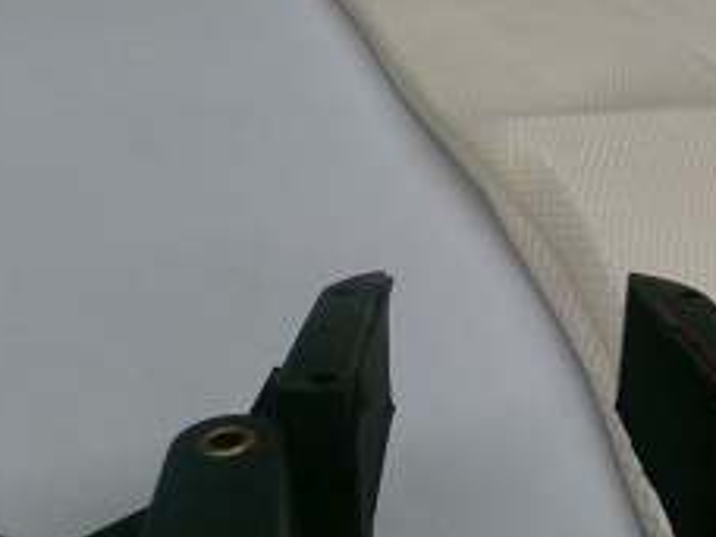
Please verify whether the lens is less than 400 millimetres from the point at (510, 425).
Yes
how far the point at (334, 312) from the point at (111, 20)
Measure in mm.
266
Measure the straight-line distance from the point at (265, 434) to the point at (406, 240). Measure in mm.
176
Measure the straight-line distance from the point at (507, 315) to the point at (522, 281). Measure in mm.
18
So is the point at (406, 240) further from the camera than 120 millimetres, would you say?
Yes
The point at (265, 434) vs the point at (111, 20): is the first one farther from the camera?
No
How do the point at (334, 312) and the point at (507, 315) compare, which is closer to the camera?
point at (334, 312)
